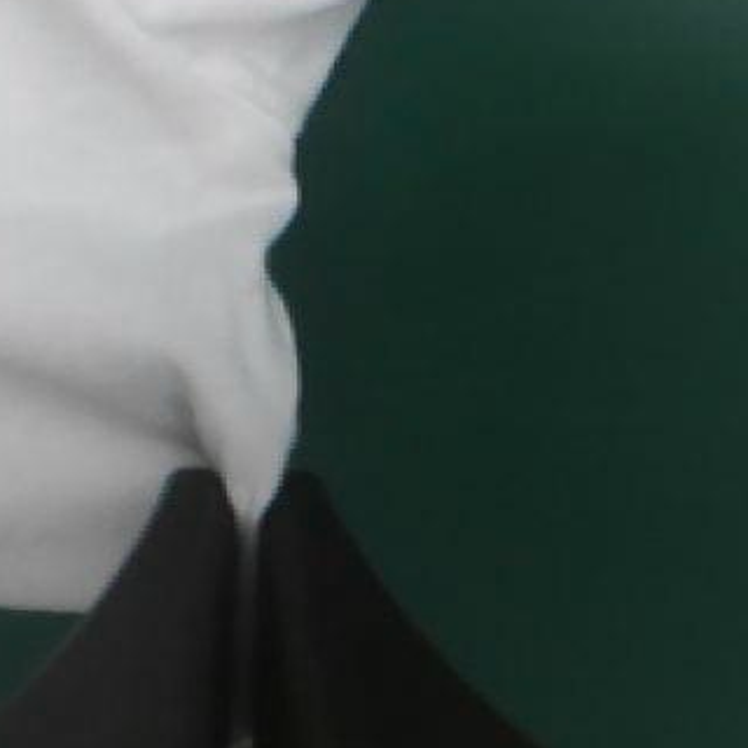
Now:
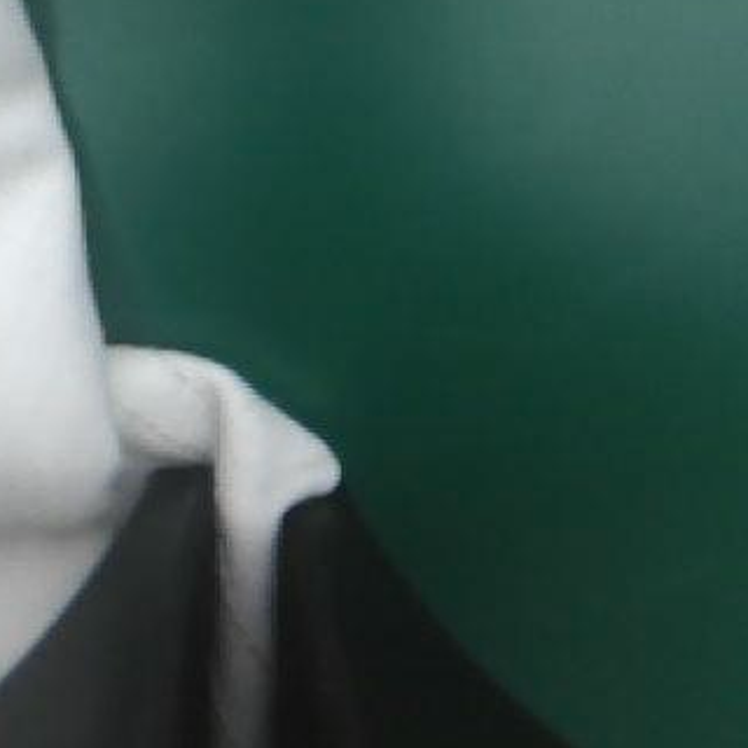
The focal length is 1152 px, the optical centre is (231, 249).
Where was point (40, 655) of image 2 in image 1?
on the gripper
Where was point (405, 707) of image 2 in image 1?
on the gripper
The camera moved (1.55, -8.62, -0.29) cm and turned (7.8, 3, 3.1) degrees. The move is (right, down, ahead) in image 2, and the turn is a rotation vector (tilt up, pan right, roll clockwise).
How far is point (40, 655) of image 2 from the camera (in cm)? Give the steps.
In image 1: it moves with the camera, so can't triangulate
Depth by eye ≈ 8.3 cm
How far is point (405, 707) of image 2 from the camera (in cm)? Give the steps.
In image 1: it moves with the camera, so can't triangulate
Depth by eye ≈ 7.7 cm
